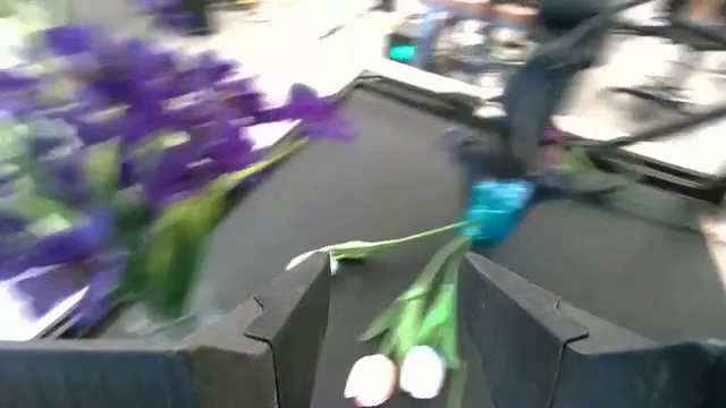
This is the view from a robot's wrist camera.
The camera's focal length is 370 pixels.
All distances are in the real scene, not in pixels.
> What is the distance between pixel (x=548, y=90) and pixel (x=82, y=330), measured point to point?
21 inches
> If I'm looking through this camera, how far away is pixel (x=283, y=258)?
18 inches
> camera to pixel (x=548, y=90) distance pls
15 inches
